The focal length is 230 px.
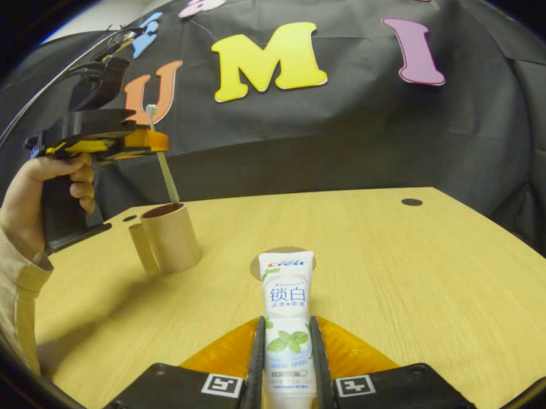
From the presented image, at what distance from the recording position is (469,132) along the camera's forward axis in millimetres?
420

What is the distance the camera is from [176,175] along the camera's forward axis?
0.697m

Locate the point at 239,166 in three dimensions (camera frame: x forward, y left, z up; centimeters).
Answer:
(64.6, 9.8, 12.6)

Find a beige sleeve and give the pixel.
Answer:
(10, 293)

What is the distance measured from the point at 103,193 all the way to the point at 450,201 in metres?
1.312

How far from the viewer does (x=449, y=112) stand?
42.5cm

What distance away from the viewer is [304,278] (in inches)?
5.71

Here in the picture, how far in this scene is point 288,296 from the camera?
133mm

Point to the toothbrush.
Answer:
[166,170]

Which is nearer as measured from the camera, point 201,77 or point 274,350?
point 274,350

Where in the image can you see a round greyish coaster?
(255, 266)

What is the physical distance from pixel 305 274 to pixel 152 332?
190mm

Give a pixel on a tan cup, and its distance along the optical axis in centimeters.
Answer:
(170, 238), 29.0 centimeters

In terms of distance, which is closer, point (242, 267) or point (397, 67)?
point (242, 267)

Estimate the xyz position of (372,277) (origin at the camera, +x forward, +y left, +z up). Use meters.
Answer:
(0.233, -0.117, -0.098)

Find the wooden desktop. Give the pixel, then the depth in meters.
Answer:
[423, 279], 0.208 meters

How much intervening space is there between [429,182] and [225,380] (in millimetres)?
685

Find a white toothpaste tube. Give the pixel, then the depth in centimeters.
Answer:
(288, 300), 13.0 centimeters

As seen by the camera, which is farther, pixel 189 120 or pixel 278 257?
pixel 189 120

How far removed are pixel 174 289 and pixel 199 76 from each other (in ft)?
2.334

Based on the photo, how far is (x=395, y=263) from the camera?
0.251 m

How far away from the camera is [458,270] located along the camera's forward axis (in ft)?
0.662

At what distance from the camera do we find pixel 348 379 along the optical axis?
0.183ft
